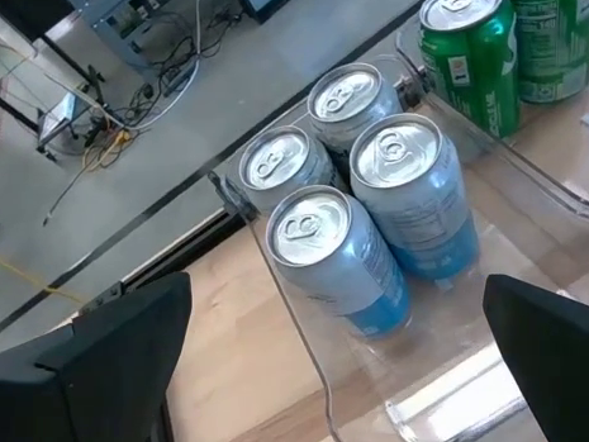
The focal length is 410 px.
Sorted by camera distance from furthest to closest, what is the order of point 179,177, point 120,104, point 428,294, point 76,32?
point 76,32, point 120,104, point 179,177, point 428,294

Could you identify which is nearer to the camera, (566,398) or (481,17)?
(566,398)

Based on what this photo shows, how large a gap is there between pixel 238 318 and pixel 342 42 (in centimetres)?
193.2

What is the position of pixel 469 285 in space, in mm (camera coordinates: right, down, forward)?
(132, 49, 306)

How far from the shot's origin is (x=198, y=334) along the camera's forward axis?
0.40 meters

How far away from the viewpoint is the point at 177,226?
1.92m

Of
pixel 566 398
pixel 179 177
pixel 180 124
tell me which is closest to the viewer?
pixel 566 398

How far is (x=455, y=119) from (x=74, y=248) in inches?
92.03

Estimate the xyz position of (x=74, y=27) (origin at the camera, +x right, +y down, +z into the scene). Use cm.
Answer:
(-194.8, -171.3, 362.5)

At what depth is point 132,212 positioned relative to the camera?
2154 millimetres

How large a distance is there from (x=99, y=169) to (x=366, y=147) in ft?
8.62

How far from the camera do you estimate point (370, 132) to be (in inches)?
10.18

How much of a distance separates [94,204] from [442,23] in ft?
8.00

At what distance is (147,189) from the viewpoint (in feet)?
7.17

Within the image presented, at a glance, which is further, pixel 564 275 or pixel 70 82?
pixel 70 82

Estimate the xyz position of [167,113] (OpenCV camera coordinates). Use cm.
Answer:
(-76.6, -65.1, 248.9)

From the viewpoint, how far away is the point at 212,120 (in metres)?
2.22

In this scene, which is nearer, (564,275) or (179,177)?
(564,275)

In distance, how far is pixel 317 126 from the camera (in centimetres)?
28.9

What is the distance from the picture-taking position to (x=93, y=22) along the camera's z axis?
2.50 metres

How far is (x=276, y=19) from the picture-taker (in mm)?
2445

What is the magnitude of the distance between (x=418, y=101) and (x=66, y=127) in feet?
9.74

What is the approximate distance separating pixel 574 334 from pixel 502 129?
30.8cm
